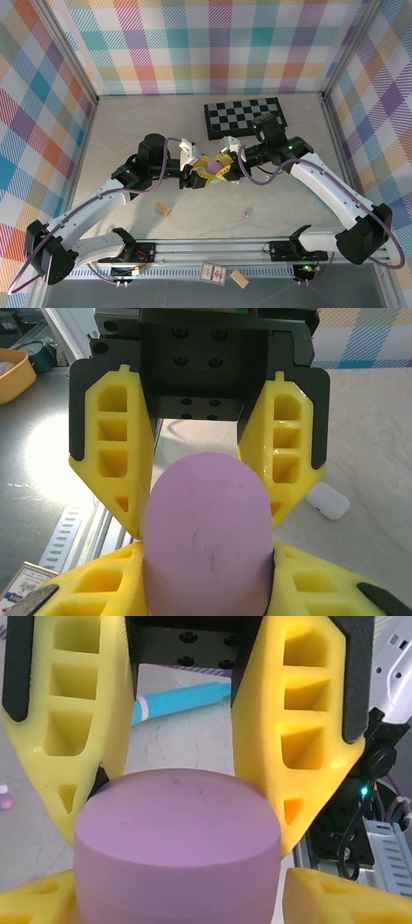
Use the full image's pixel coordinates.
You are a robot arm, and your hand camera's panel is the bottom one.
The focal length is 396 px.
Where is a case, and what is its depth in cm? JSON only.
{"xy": [178, 886], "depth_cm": 6.1}
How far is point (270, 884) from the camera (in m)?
0.071
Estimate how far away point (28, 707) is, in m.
0.089
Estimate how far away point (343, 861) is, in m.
0.416
